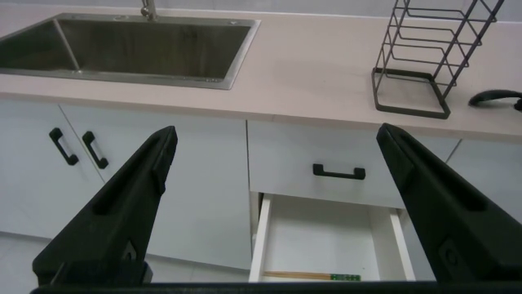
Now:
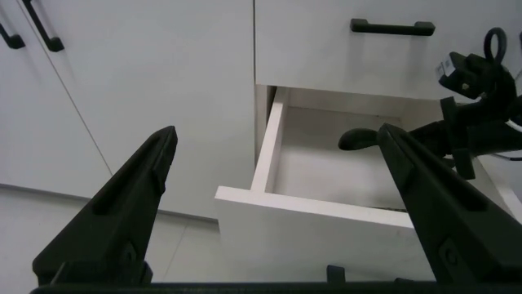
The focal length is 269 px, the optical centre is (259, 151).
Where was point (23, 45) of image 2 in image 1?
[77, 161]
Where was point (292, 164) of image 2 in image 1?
[279, 233]
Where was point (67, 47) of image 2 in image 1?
[110, 164]
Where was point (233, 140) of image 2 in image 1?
[234, 219]
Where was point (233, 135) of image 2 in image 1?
[234, 217]
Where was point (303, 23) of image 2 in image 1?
[281, 163]
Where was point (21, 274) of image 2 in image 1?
out of view
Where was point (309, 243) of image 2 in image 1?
out of view
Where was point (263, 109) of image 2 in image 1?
[256, 204]
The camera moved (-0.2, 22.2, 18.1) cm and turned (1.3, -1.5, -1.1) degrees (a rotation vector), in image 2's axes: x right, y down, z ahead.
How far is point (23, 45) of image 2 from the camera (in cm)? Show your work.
Same point in image 1: (77, 161)
Lens distortion: small
Without the rotation = (77, 161) rotated by (-1.3, 1.5, 1.1) degrees = (87, 164)
Shift in y = 164 - 45 = 119 px
Pixels from centre = 164 - 151 = 13 px
Depth = (focal length * move down - pixels from centre * move ahead) / shift = (269 * 22.2 - 13 * 18.1) / 119 = (5971.8 - 235.3) / 119 = 5736.5 / 119 = 48.2 cm
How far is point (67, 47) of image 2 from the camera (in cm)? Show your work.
Same point in image 1: (110, 164)
Lens distortion: small
Without the rotation = (110, 164) rotated by (-1.3, 1.5, 1.1) degrees = (119, 167)
Shift in y = 167 - 47 = 120 px
Pixels from centre = 167 - 151 = 16 px
Depth = (focal length * move down - pixels from centre * move ahead) / shift = (269 * 22.2 - 16 * 18.1) / 120 = (5971.8 - 289.6) / 120 = 5682.2 / 120 = 47.4 cm
